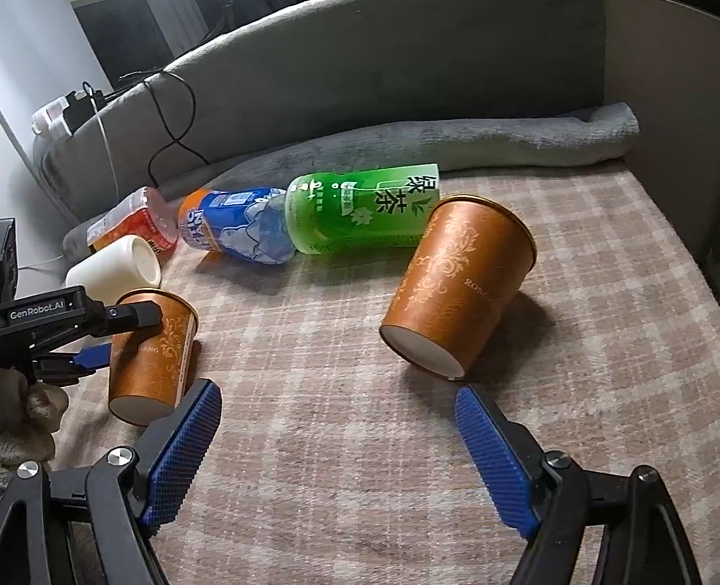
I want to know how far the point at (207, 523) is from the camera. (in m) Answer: Around 0.157 m.
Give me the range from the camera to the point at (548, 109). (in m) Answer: Around 0.299 m.
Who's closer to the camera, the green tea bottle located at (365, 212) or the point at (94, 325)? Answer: The point at (94, 325).
